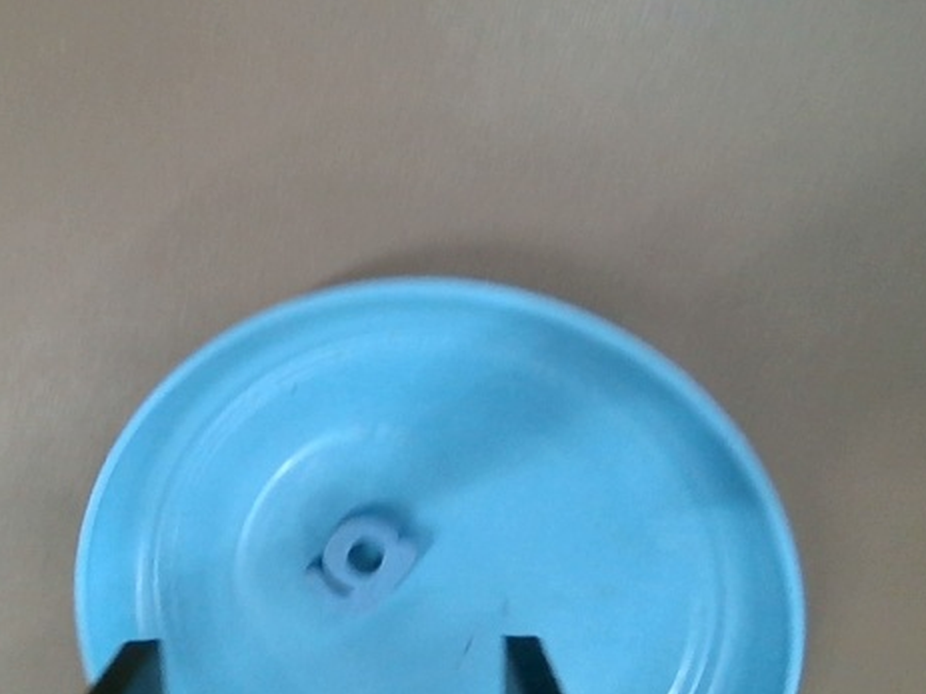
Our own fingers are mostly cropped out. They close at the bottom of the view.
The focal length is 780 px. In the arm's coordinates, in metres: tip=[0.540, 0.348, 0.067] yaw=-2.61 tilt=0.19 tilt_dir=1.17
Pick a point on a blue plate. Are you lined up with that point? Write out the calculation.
Blue plate: pixel (403, 473)
Spot straight below the gripper: (374, 546)
Offset right in the picture ≈ 0.008 m
Offset up in the picture ≈ 0.022 m
Picture right, in the arm's axes = (cos(yaw), sin(yaw)) = (cos(-2.61), sin(-2.61)) = (-0.862, -0.507)
Picture up, in the arm's axes = (-sin(yaw), cos(yaw)) = (0.507, -0.862)
Move = offset right × picture right + offset up × picture up = 0.008 × (-0.862, -0.507) + 0.022 × (0.507, -0.862) = (0.004, -0.023) m
New position = tip + move = (0.540, 0.348) + (0.004, -0.023) = (0.544, 0.325) m
Length of the move = √(0.004² + (-0.023)²) = 0.023 m
Lined up (within 0.02 m)? 0.023 ≥ 0.02, so no
